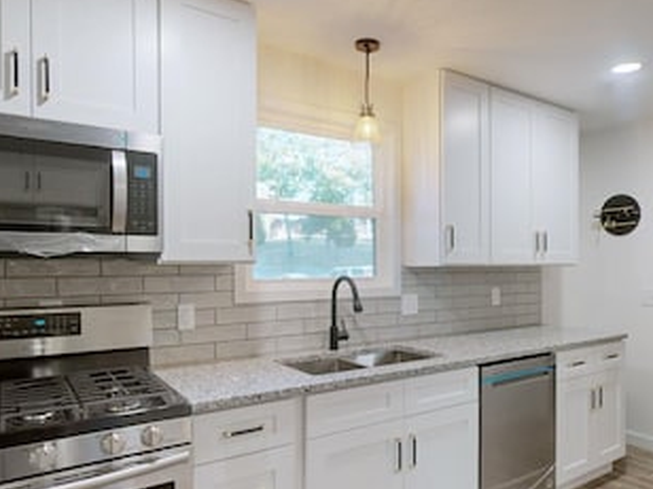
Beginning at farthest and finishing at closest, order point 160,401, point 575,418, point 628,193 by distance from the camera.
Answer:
point 628,193, point 575,418, point 160,401

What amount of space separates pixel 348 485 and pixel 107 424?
999 mm

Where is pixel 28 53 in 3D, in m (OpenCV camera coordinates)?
(-0.95, -0.61, 1.86)

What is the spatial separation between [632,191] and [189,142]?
10.7 feet

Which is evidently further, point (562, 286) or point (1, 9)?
point (562, 286)

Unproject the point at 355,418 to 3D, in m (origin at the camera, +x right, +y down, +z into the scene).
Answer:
(0.13, 0.71, 2.12)

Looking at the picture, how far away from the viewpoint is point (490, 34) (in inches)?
96.0

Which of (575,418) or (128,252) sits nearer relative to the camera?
(128,252)

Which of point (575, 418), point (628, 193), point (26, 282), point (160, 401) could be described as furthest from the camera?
point (628, 193)

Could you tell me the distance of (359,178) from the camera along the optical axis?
3049mm

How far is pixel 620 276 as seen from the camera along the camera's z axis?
12.5ft

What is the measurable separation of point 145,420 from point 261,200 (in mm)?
1334

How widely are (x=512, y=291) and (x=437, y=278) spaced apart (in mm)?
752

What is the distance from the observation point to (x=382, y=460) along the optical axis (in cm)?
220

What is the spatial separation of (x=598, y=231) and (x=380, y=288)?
212cm

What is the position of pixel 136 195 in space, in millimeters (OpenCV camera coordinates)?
(-652, -166, 1957)

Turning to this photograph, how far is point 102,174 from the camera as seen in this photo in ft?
6.26

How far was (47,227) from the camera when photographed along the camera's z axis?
1819mm

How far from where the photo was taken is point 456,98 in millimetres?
2912

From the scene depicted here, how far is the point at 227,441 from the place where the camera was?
1856 mm

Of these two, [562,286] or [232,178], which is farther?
[562,286]

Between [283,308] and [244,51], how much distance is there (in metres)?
1.20

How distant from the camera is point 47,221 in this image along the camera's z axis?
5.98 ft
